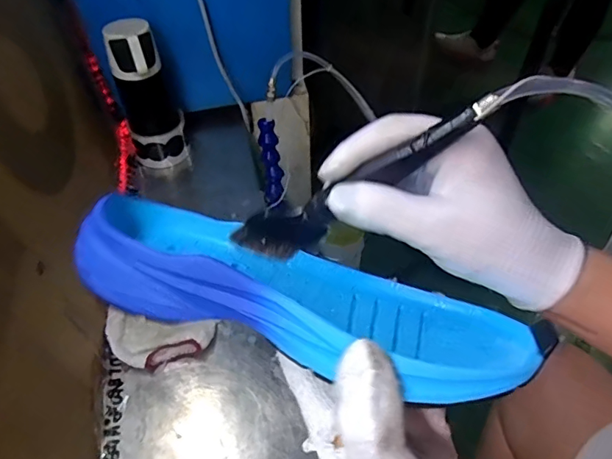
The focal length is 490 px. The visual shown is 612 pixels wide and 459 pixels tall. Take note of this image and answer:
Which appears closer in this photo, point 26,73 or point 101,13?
point 26,73

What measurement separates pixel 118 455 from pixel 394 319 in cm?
34.6

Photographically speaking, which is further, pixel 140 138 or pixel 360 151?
pixel 140 138

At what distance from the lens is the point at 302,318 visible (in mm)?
227

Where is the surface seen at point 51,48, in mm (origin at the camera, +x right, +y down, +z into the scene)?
(-298, -211, 575)

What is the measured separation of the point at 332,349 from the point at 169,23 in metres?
0.613

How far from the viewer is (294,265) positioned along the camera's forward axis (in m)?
0.291

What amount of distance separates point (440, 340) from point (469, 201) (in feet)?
0.238

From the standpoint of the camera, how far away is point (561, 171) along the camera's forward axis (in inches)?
79.60

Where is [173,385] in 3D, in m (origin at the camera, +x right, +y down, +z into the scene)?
(-0.137, 0.162, 0.511)

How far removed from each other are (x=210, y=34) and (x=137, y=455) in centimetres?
55.1

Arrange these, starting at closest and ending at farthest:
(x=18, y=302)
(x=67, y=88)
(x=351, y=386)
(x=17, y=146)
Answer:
(x=351, y=386) → (x=18, y=302) → (x=17, y=146) → (x=67, y=88)

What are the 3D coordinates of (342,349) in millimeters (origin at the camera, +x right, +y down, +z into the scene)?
(16, 53, 217)

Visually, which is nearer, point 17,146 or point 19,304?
point 19,304

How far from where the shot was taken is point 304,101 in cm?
85.2

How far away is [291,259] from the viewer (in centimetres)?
29.4

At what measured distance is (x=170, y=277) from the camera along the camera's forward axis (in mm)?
235

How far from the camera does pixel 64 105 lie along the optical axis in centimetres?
57.1

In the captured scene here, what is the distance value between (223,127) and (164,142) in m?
0.132

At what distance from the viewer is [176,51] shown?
715mm

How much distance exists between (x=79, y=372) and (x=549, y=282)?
420mm

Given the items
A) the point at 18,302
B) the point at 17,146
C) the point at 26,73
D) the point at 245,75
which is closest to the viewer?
the point at 18,302

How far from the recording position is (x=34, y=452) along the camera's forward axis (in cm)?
35.9
